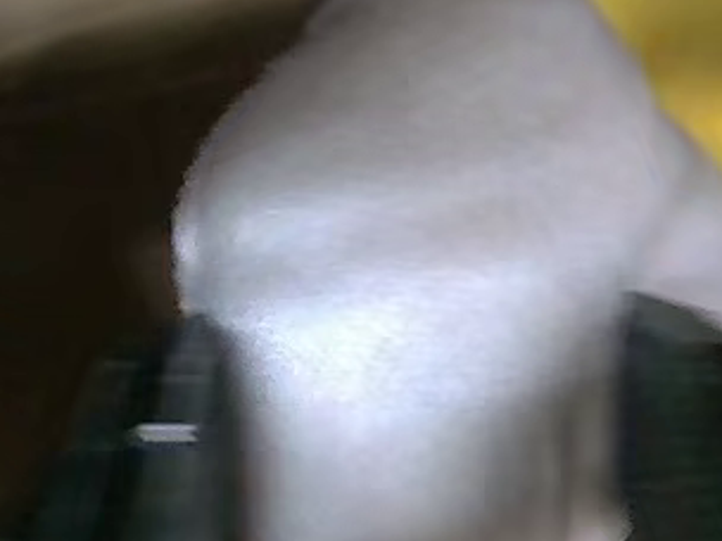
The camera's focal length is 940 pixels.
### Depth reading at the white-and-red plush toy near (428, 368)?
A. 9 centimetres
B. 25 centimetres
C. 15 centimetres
A.

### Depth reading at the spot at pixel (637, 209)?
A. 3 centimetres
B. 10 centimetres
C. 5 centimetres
B.

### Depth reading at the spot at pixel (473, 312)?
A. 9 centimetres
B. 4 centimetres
A.

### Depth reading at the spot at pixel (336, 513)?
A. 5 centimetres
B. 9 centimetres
B.

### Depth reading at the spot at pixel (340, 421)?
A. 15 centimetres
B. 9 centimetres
B.

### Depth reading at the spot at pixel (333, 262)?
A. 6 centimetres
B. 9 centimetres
B.

